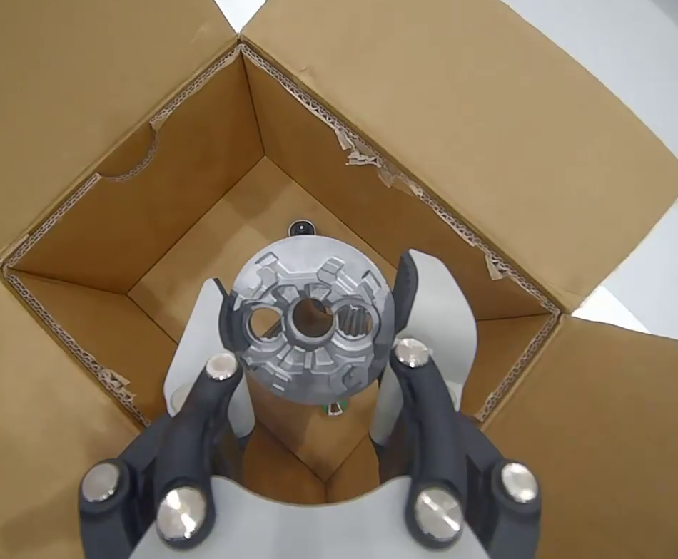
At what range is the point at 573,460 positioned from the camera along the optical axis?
17.2 centimetres

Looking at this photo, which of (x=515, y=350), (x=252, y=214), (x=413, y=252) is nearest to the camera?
(x=413, y=252)

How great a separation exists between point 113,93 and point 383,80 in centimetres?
17.5

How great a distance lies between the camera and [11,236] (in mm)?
202

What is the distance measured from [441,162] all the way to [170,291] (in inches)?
11.65

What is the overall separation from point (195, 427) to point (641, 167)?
0.283 meters

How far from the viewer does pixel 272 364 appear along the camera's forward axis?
0.355 ft

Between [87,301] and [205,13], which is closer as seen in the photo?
[205,13]

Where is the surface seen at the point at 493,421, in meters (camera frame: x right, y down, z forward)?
(0.095, 0.091, 0.217)

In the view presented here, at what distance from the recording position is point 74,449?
18.8cm

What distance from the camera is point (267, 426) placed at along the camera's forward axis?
0.349m

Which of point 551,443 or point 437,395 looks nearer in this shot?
point 437,395

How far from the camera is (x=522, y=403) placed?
0.694 ft

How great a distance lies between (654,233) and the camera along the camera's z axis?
1.127 metres

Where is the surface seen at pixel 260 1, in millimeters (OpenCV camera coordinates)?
(-107, -371, 428)

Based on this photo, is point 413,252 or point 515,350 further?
point 515,350

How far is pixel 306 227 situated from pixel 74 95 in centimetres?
22.0

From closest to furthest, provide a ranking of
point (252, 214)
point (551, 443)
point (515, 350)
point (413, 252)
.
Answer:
point (413, 252) → point (551, 443) → point (515, 350) → point (252, 214)

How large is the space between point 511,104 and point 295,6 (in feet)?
0.531

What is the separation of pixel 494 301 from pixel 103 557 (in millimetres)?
270

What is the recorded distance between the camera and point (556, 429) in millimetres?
187

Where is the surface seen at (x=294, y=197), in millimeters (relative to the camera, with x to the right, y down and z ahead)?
(-53, -86, 383)

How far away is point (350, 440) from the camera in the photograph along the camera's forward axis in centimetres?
35.4
